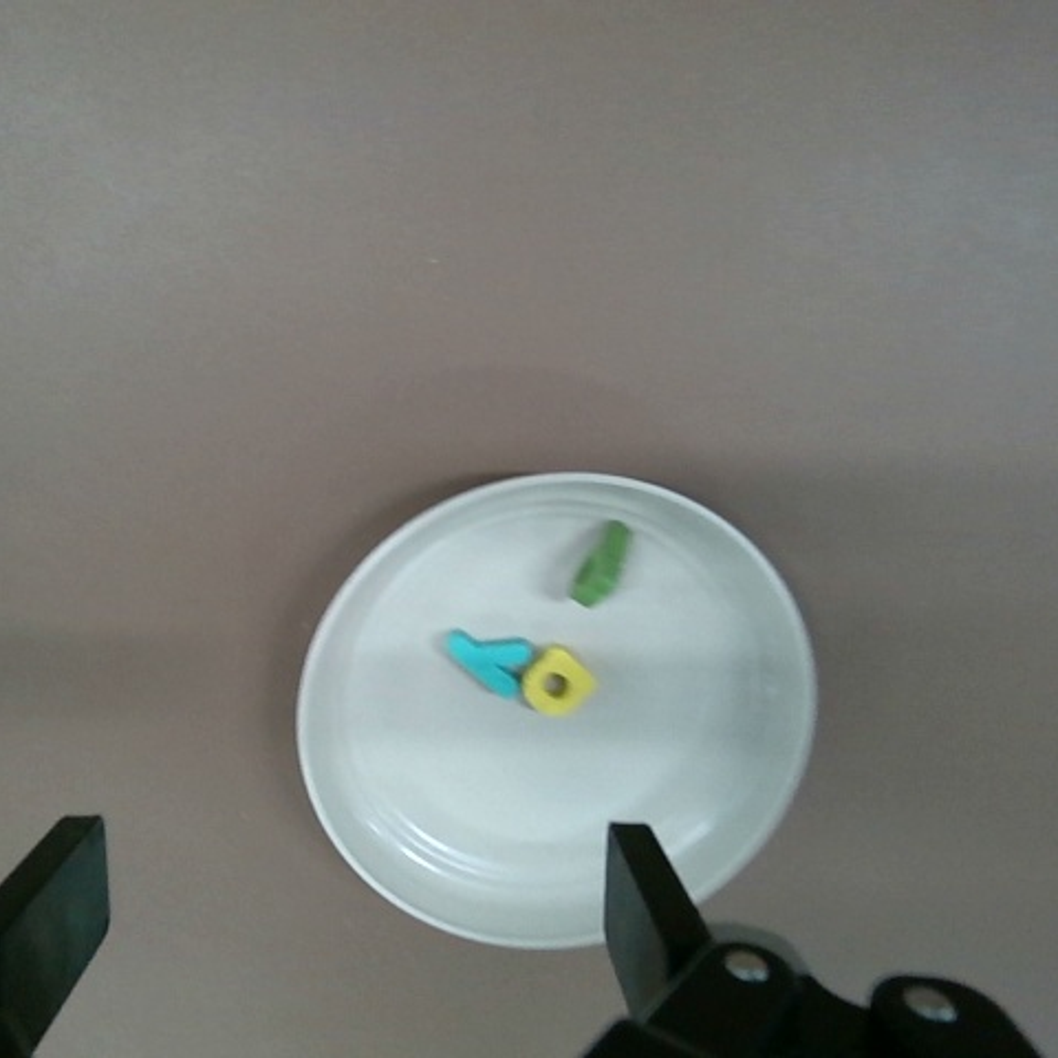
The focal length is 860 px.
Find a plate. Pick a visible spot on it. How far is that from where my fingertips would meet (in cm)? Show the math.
Where the fingertips would meet: pixel (363, 843), depth ≈ 16.4 cm
Plate: pixel (470, 803), depth ≈ 35.6 cm
Ahead = object depth - fingertip depth = 35.6 - 16.4 = 19.2 cm
Right of the fingertips ≈ 3.2 cm
Down from the fingertips ≈ 5.3 cm
Total distance = √(ahead² + right² + down²) = √(19.2² + 3.2² + 5.3²) = 20.2 cm
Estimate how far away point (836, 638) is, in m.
0.347
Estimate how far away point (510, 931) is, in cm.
35.3
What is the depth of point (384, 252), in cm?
30.8
